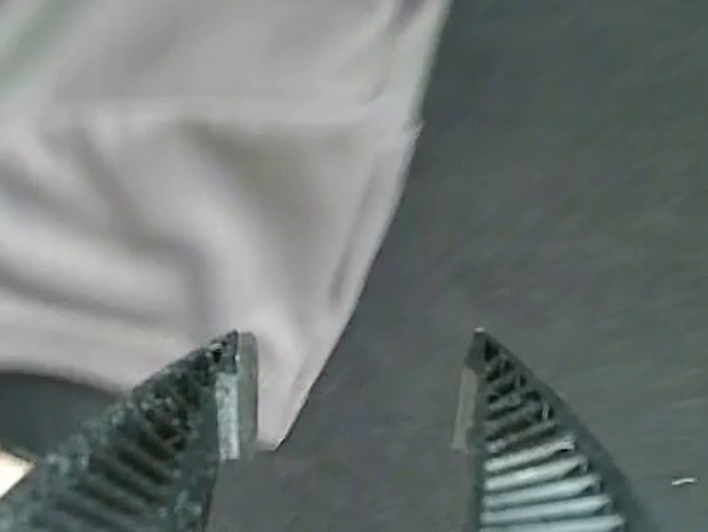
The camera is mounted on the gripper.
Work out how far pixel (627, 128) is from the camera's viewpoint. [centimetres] Approximately 21.8 cm.
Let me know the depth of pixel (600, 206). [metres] Approximately 0.227 m.
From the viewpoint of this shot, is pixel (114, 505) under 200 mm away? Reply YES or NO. YES.
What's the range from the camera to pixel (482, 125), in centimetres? Approximately 21.1 cm.
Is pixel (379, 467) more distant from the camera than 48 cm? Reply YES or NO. NO.
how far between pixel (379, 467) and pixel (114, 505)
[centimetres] Approximately 18.1 cm.
